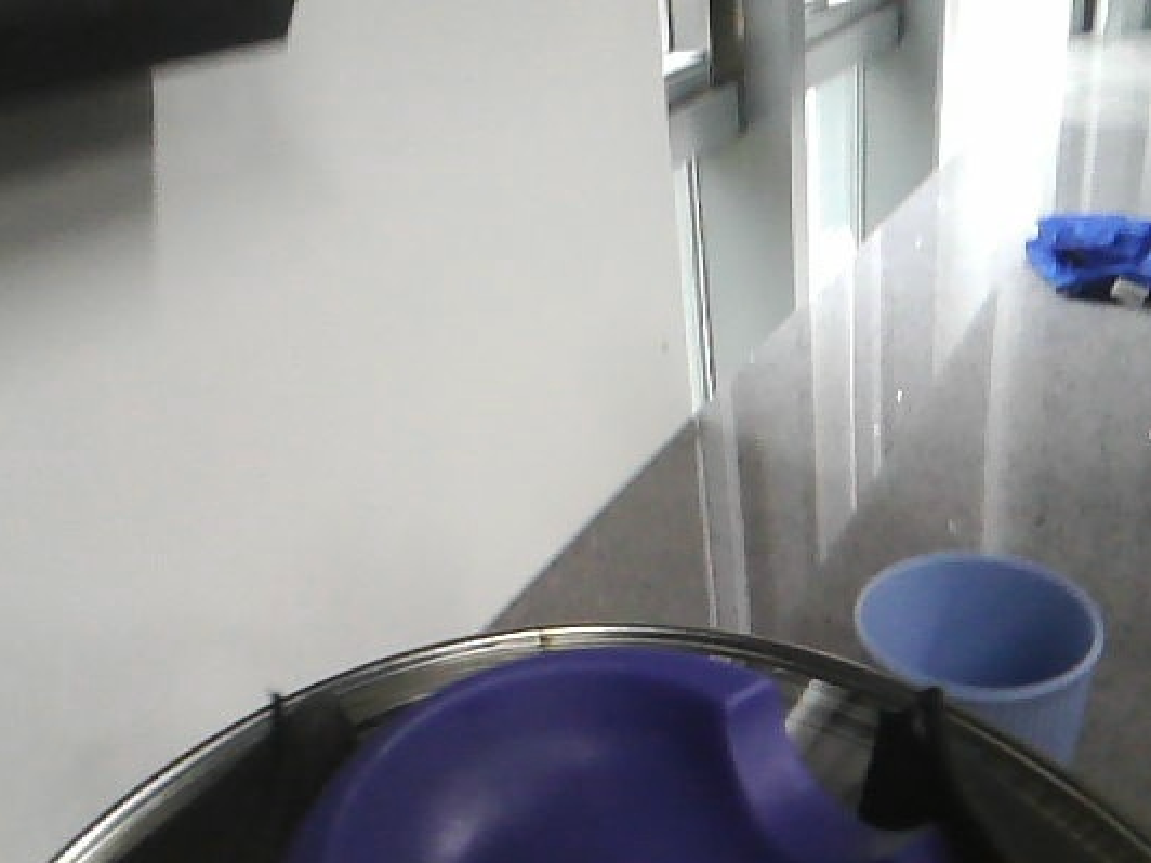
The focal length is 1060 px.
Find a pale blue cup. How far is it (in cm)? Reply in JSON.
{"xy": [994, 628], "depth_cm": 40.0}
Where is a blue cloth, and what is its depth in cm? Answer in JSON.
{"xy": [1080, 254], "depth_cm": 92.6}
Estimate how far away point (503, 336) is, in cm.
55.3
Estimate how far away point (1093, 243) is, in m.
0.931
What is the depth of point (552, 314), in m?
0.595
